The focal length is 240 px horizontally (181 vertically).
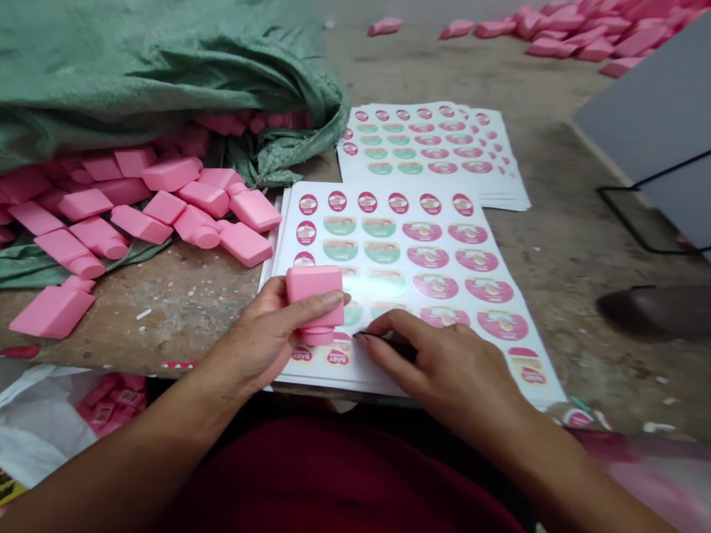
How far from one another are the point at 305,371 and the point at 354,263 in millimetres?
156

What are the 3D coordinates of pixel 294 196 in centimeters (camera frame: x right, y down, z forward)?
(-8.1, -12.8, 33.0)

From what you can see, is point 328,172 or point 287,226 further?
point 328,172

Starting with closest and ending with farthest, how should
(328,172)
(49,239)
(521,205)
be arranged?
(49,239), (328,172), (521,205)

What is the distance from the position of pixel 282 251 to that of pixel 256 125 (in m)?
0.30

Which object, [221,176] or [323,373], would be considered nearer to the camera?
[323,373]

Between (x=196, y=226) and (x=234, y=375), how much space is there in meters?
0.20

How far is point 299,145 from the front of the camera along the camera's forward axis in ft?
1.08

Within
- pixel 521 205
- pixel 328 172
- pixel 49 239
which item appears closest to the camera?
pixel 49 239

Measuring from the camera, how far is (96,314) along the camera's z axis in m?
0.19

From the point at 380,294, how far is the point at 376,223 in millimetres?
123

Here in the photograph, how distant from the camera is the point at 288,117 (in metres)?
0.37

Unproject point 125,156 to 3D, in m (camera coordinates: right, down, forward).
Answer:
(-0.265, -0.179, 0.216)

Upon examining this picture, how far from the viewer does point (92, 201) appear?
0.20 m

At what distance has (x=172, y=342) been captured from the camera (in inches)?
8.22

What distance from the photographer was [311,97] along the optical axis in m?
0.31

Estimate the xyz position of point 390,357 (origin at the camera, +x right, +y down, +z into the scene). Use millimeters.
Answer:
(25, 95, 210)

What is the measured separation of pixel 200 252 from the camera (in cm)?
27.1

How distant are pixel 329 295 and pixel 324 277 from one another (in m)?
0.02

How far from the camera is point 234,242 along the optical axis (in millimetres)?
257

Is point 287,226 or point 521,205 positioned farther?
point 521,205

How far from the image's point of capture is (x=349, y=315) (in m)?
0.26

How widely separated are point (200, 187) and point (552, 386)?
1.472ft
